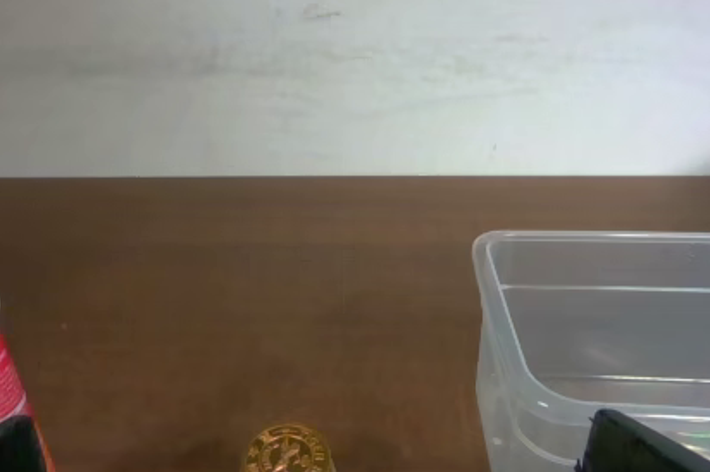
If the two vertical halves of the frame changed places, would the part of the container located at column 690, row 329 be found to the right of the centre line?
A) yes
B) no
B
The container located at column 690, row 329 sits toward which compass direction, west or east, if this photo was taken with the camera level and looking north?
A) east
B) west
A
